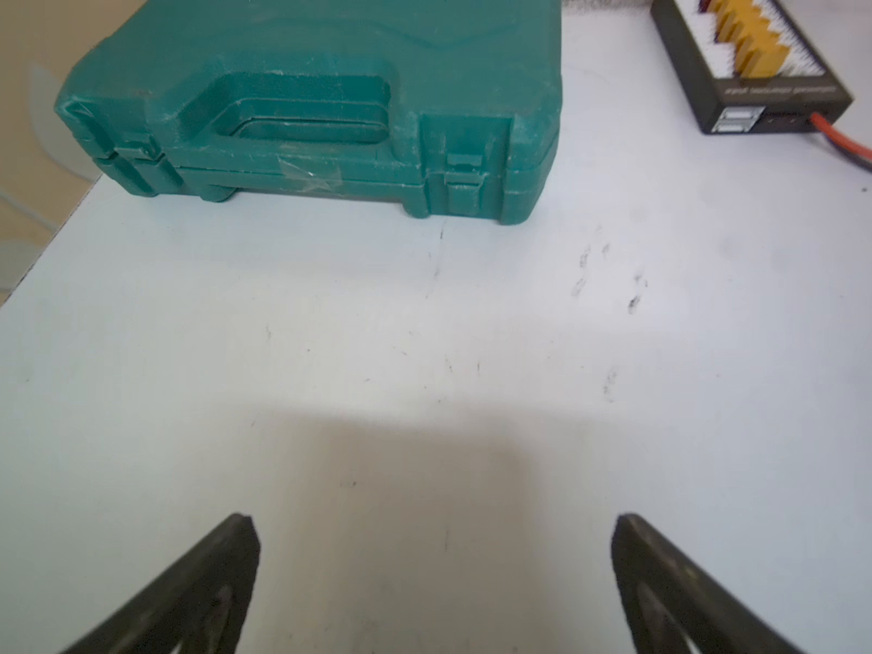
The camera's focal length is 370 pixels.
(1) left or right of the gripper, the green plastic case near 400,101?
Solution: left
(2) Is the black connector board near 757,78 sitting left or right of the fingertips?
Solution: right
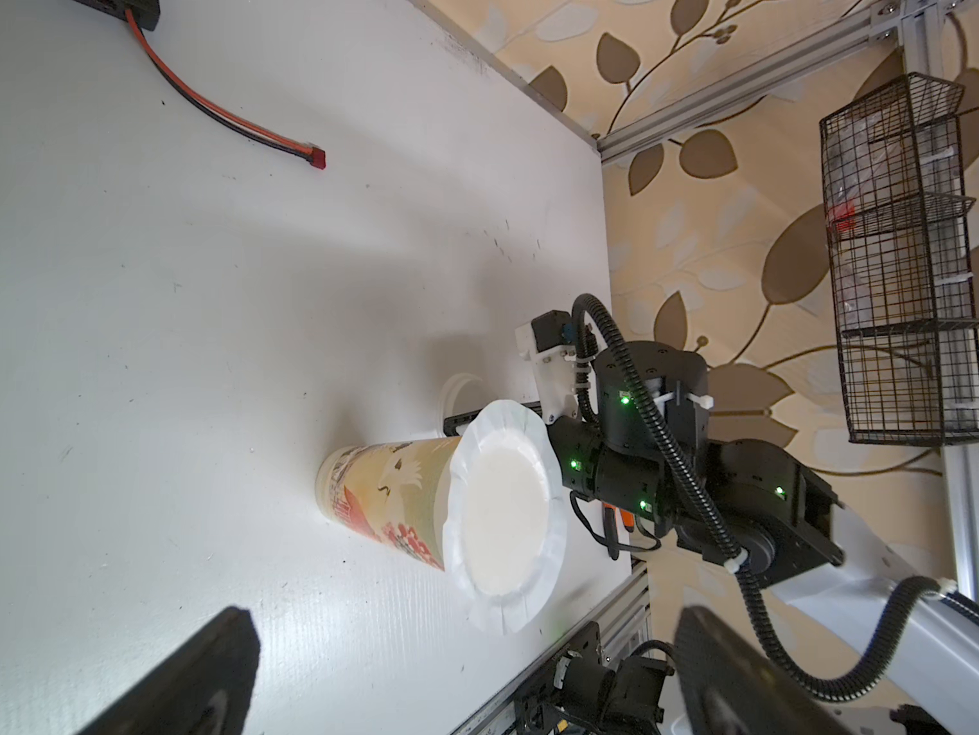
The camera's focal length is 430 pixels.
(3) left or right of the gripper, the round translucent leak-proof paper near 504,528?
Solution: right
